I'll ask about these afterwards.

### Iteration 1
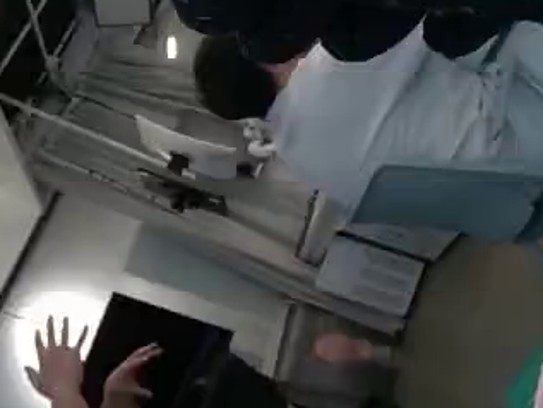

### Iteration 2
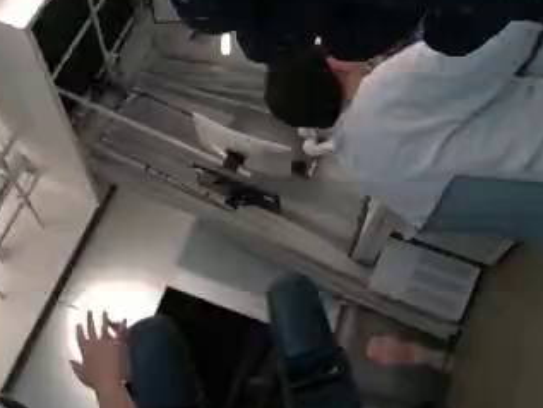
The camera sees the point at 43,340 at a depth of 4.54 m.
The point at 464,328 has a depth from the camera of 4.20 m.
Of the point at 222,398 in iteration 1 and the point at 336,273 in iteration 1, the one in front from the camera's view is the point at 222,398 in iteration 1.
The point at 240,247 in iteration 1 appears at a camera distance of 4.54 m.
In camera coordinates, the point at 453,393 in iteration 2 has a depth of 3.92 m.
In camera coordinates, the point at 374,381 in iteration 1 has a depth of 4.29 m.
